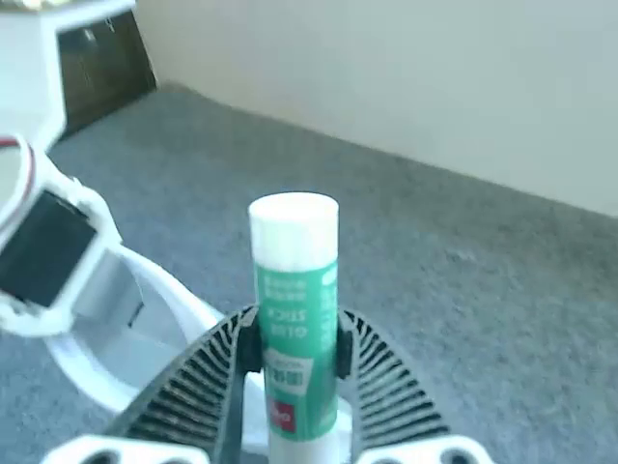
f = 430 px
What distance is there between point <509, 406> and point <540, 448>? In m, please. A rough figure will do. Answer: Best guess: 0.03 m.
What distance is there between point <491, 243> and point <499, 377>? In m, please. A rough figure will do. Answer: Best guess: 0.14 m.
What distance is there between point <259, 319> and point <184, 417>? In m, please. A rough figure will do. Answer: Best guess: 0.04 m.
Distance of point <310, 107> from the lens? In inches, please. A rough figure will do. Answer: Point <310, 107> sits about 23 in away.
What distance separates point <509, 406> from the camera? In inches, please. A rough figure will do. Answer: Maybe 12 in.
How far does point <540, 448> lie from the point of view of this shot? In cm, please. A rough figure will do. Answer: 29 cm.
